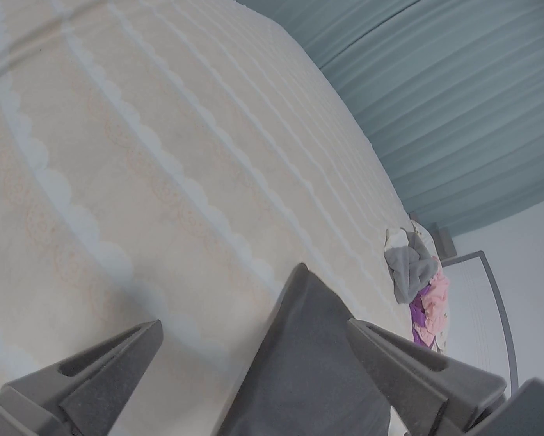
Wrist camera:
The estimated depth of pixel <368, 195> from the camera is 0.540 metres.
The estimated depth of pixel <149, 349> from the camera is 0.071 metres.
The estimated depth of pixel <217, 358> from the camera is 0.113 metres.
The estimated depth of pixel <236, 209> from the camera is 0.175 metres.
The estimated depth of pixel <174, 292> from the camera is 0.112 metres.
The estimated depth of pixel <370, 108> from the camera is 1.243 metres.
